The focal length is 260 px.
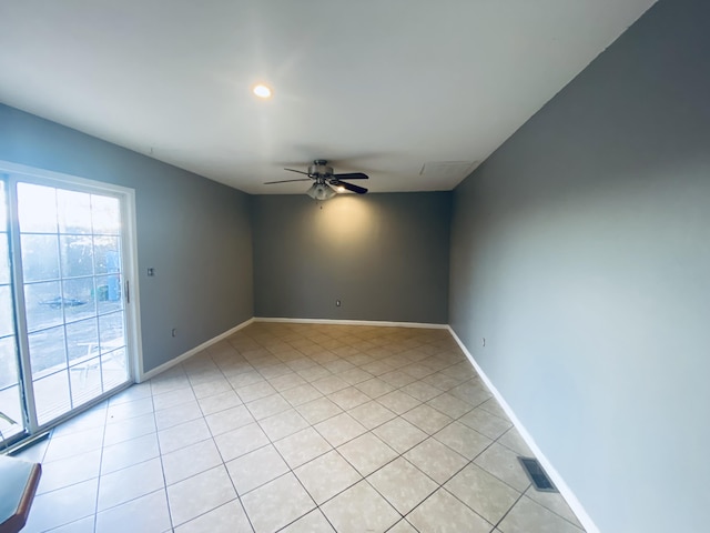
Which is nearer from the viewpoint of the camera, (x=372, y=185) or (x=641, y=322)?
(x=641, y=322)

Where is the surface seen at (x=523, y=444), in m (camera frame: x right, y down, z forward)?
(1.31, 1.38, 2.03)

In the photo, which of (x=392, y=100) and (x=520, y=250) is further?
(x=520, y=250)

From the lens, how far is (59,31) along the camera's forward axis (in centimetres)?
126

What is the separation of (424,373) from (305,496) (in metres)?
1.94

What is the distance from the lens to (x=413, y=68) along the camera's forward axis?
1.51 m

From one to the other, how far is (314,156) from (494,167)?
1960 millimetres

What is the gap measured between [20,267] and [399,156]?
11.4 feet

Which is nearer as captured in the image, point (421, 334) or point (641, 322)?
point (641, 322)

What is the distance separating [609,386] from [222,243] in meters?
4.71

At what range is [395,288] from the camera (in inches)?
199

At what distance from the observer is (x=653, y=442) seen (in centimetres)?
107

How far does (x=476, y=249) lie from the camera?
333 cm

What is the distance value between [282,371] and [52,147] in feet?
9.81

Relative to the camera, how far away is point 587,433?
56.7 inches

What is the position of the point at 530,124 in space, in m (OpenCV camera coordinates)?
(1.39, -1.12, 2.06)

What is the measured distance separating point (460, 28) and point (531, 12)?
29cm

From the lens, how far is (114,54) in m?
1.41

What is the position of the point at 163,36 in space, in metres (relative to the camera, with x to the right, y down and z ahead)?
(-0.93, -1.12, 1.27)

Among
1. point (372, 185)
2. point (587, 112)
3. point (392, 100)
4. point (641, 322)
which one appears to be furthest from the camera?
point (372, 185)

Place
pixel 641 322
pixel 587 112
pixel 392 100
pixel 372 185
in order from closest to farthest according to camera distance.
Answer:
pixel 641 322, pixel 587 112, pixel 392 100, pixel 372 185

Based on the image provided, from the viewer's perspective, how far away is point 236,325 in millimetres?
4793

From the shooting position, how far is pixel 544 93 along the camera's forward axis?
174 cm
